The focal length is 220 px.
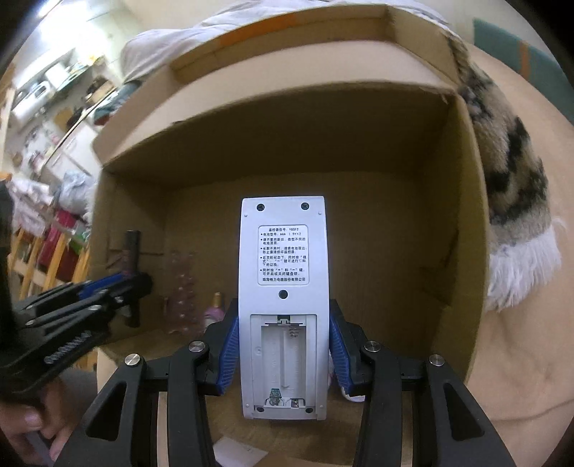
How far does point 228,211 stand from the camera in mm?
212

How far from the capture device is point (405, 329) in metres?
0.151

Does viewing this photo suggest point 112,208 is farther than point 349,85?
Yes

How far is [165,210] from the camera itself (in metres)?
0.238

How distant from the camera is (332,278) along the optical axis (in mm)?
175

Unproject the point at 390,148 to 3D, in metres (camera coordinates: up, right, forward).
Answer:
(0.067, 0.070, 0.123)

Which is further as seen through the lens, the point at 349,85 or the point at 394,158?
the point at 394,158

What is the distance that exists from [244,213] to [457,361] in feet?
0.424

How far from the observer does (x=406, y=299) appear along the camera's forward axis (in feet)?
0.502

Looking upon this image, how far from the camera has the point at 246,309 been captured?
103mm

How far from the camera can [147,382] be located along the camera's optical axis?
0.058 metres

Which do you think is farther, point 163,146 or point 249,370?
point 163,146

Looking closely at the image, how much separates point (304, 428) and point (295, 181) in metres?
0.189

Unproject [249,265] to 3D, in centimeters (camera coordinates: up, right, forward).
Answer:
(-0.8, -1.8, 10.6)

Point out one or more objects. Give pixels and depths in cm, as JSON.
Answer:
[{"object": "remote", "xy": [284, 305], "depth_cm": 10.1}, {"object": "small pink bottle", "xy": [215, 313], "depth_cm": 19.9}]

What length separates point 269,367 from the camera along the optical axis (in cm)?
10.1

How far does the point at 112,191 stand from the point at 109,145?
5.1 cm

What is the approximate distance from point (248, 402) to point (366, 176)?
0.181 meters
